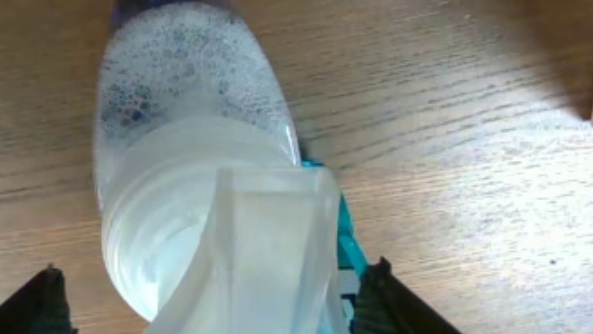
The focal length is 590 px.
Right now, the bottle located at 265,216 is 2.6 centimetres from the gripper tips.
